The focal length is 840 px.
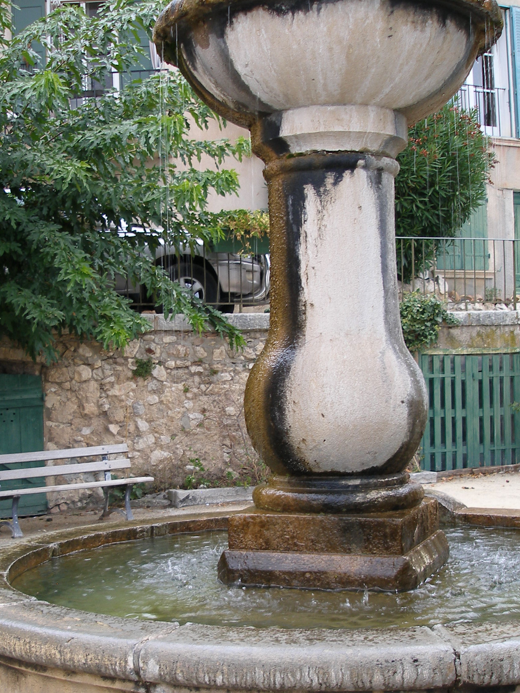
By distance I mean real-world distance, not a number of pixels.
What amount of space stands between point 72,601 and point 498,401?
30.2 feet

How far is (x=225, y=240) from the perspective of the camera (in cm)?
1148

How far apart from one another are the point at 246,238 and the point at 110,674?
975cm

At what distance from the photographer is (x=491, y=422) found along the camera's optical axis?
1120cm

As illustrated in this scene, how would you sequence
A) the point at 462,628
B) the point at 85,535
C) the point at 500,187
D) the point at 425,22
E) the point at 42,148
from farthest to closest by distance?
the point at 500,187 → the point at 42,148 → the point at 85,535 → the point at 425,22 → the point at 462,628

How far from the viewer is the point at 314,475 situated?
2970 mm

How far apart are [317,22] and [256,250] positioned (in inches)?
338

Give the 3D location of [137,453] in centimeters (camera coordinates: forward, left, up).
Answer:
(944, 139, -122)

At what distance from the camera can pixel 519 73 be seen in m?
15.3

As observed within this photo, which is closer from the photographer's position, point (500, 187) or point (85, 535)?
point (85, 535)

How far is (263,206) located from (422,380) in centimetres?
1054

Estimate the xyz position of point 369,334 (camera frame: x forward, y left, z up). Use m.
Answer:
(2.98, -0.39, 0.04)

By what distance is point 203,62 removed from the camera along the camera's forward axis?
3.10 meters

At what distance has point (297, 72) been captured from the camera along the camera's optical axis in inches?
115

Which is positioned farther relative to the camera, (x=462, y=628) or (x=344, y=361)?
(x=344, y=361)

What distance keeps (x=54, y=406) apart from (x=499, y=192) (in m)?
9.33

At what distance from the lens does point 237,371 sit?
9951 mm

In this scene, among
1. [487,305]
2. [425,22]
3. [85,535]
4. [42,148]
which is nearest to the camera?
[425,22]

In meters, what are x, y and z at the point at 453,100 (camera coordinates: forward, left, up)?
(14.11, -3.15, 4.00)

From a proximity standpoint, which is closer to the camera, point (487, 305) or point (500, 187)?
point (487, 305)

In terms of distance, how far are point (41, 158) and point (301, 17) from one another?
5268 millimetres

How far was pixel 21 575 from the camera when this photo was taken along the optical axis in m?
3.25

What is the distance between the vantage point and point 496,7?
3.11 metres
